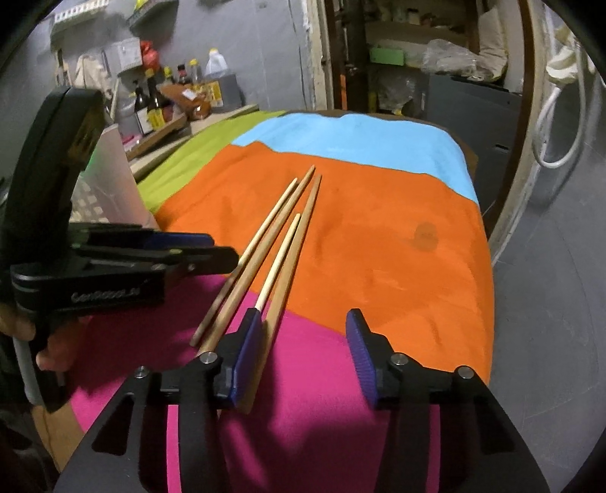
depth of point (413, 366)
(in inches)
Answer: Around 2.7 inches.
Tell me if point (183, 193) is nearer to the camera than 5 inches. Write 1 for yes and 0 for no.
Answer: 0
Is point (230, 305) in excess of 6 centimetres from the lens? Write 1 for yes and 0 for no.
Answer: 1
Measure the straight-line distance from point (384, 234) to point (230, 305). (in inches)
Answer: That's roughly 5.0 inches.
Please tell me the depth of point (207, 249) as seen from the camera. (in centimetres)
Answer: 14.0 centimetres, roughly.
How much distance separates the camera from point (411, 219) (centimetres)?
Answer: About 18.3 centimetres.
